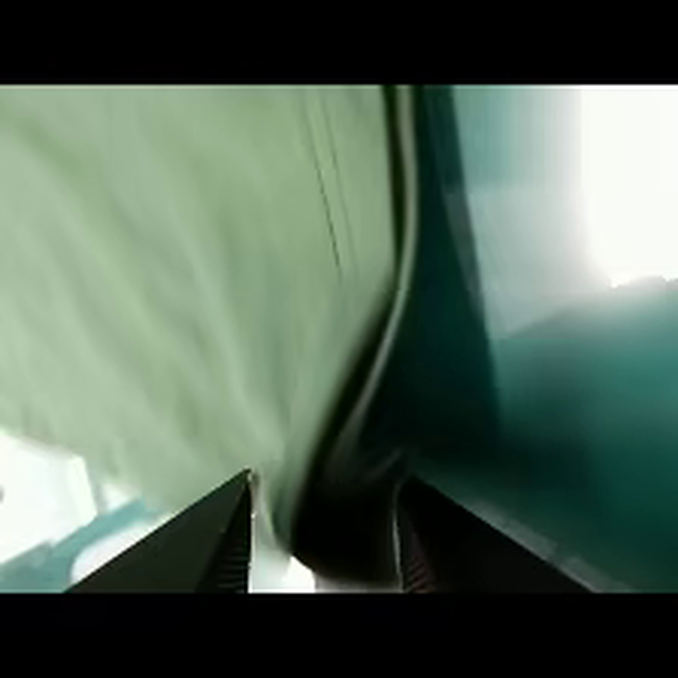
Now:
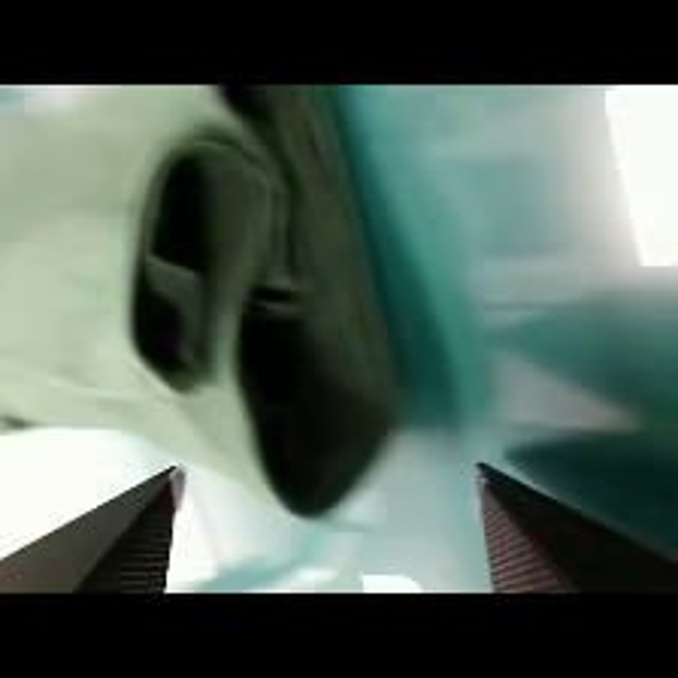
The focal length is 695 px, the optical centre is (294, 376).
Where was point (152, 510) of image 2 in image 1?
on the gripper
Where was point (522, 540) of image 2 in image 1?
on the gripper
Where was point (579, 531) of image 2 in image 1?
on the gripper
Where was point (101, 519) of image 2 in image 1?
on the gripper
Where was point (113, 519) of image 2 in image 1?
on the gripper
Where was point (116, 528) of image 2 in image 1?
on the gripper
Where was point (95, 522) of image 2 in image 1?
on the gripper
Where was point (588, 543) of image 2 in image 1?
on the gripper
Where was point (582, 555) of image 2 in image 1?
on the gripper
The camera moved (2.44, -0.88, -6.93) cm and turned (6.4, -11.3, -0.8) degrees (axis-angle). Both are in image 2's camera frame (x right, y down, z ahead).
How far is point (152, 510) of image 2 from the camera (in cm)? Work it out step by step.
Match in image 1: it moves with the camera, so can't triangulate
Depth by eye ~ 14.5 cm
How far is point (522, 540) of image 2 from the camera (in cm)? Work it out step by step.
Match in image 1: it moves with the camera, so can't triangulate
Depth by eye ~ 14.0 cm
